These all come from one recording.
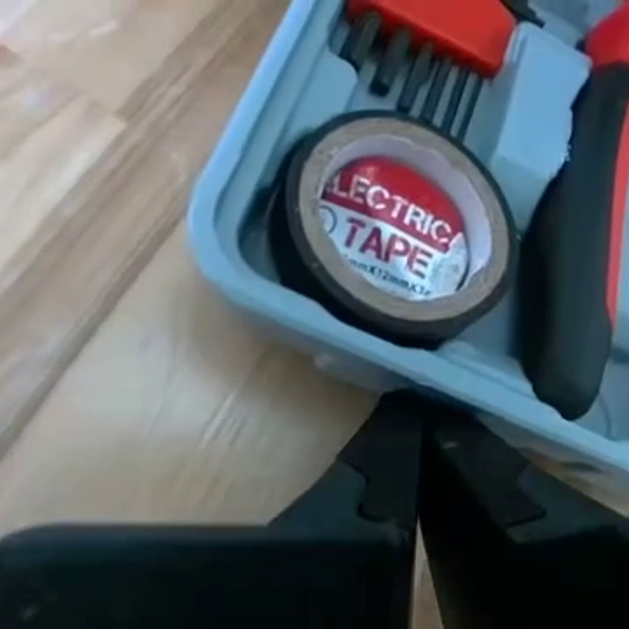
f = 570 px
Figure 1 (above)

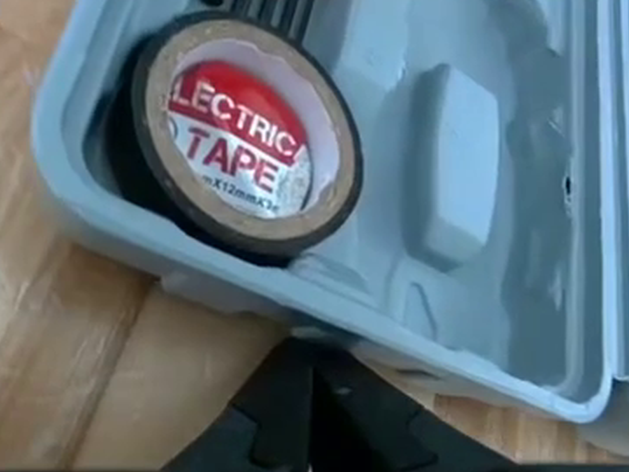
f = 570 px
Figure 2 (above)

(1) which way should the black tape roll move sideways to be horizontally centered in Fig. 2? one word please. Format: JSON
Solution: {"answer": "right"}
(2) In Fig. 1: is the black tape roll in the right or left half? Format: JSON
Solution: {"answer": "right"}
